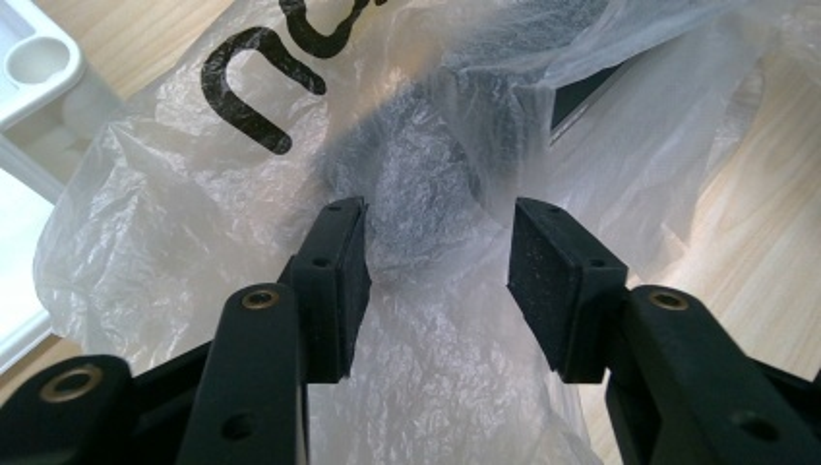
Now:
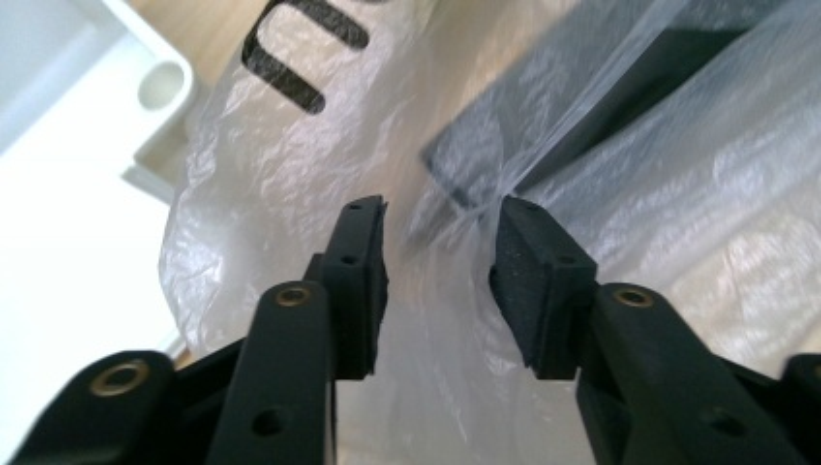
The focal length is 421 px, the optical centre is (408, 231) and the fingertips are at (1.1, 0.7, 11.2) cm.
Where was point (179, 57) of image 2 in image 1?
[64, 34]
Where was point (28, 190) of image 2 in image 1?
out of view
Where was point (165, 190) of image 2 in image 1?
[34, 172]
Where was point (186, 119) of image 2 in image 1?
[66, 99]
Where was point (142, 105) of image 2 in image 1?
[11, 77]
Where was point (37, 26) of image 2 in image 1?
out of view
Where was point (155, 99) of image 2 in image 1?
[29, 74]
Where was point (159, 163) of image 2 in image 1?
[27, 140]
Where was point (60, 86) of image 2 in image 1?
out of view
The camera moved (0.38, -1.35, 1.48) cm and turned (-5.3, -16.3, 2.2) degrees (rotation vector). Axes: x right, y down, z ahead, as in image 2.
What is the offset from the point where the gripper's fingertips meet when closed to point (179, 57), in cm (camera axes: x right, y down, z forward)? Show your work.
Match in image 1: (64, 34)
Lens distortion: small
Corrected for the turn = (64, 34) rotated by (5.3, 16.3, -2.2) degrees = (214, 32)
Disparity in x = 214 - 179 = 35 px
Pixels from centre = 214 - 408 = -194 px
Depth = (focal length * move right - pixels from centre * move ahead) / disparity = (421 * 0.38 - (-194) * 1.48) / 35 = (159.98 - (-287.12)) / 35 = 447.1 / 35 = 12.8 cm
Right of the camera ≈ -7.1 cm
Down from the camera ≈ -5.4 cm
From the fingertips = (right, down, depth) - fingertips = (-7.1, -5.4, 12.8) - (1.1, 0.7, 11.2) = (-8.2, -6.1, 1.6) cm
If I closed now, would that point be between the fingertips? no
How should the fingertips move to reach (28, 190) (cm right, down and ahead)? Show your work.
Match in image 1: out of view, so can't triangulate
Depth by eye ≈ 22.6 cm
Right of the camera ≈ -20.7 cm
Down from the camera ≈ -2.2 cm
From the fingertips = (right, down, depth) - fingertips = (-20.7, -2.2, 22.6) - (1.1, 0.7, 11.2) = (-21.8, -2.9, 11.4) cm
If I closed now, would that point be between the fingertips? no
